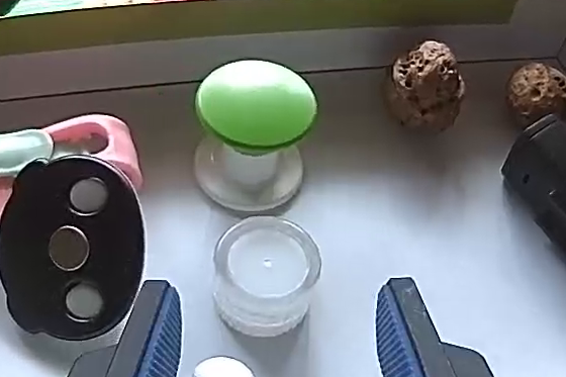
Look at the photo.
[request] Does the green-capped knob measure wider than 2 centimeters across? Reply YES or NO.
[reply] YES
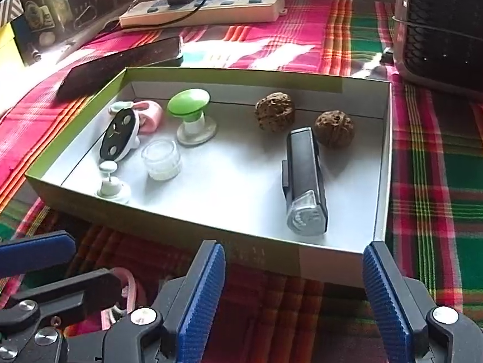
[request] Does the walnut @ column 275, row 111 measure wider than 1 centimeter across? Reply YES or NO.
[reply] YES
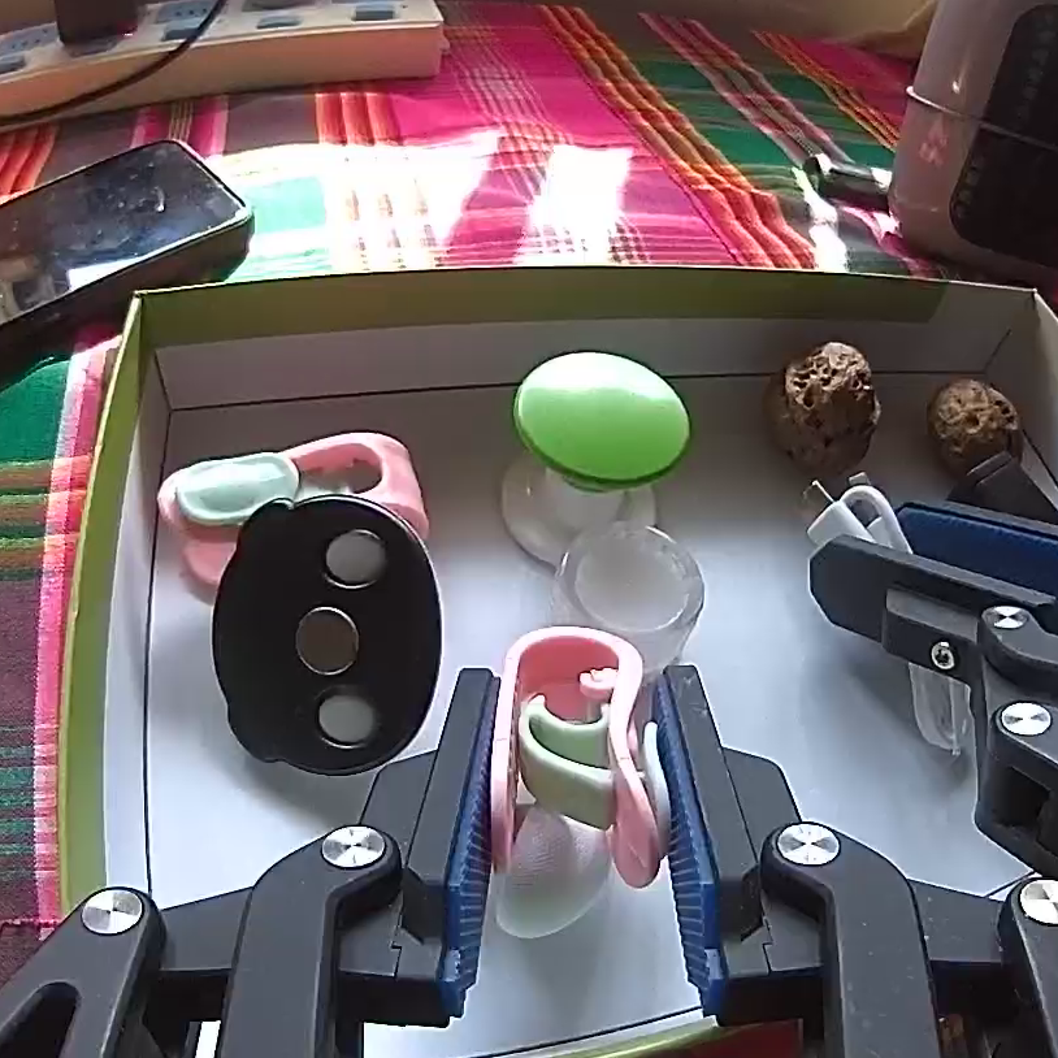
[request] Does the green-topped knob @ column 607, row 423 measure wider than 4.8 centimeters across? Reply YES or NO.
[reply] NO
